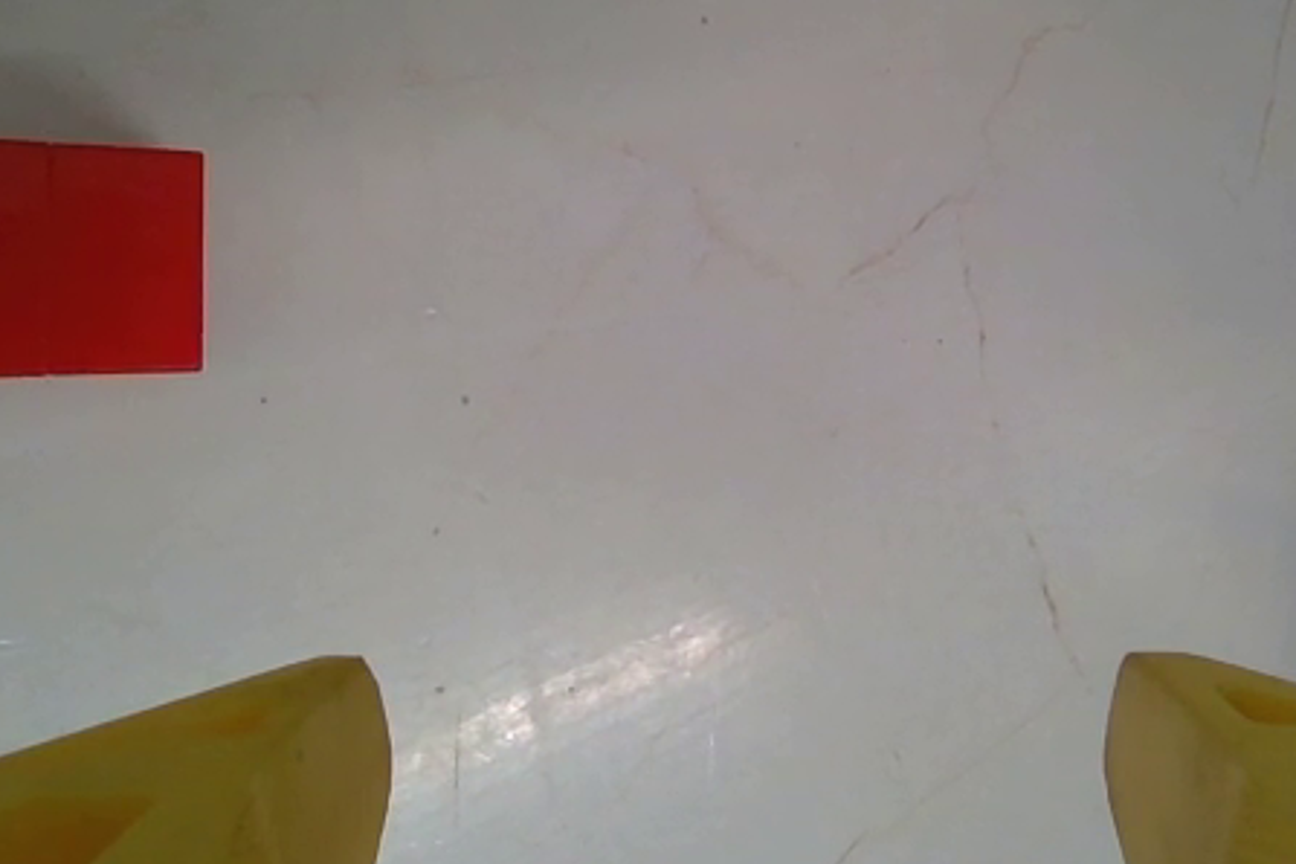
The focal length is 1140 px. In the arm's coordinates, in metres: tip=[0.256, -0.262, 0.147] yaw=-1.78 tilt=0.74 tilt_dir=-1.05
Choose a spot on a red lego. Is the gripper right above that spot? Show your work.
Red lego: at (24, 256)
Going straight down, the gripper lands at: (332, 508)
Error right in the image: about -0.048 m
Error up in the image: about 0.042 m
Image right, in the arm's axes = (cos(yaw), sin(yaw)) = (cos(-1.78), sin(-1.78)) = (-0.208, -0.978)
Image up, in the arm's axes = (-sin(yaw), cos(yaw)) = (0.978, -0.208)
Move = error right * image right + error up * image up = -0.048 * (-0.208, -0.978) + 0.042 * (0.978, -0.208) = (0.051, 0.038) m
New position = tip + move = (0.256, -0.262) + (0.051, 0.038) = (0.307, -0.224) m
Distance to move = sqrt(0.051^2 + 0.038^2) = 0.064 m
Lined up (within 0.02 m)? 0.064 >= 0.02, so no
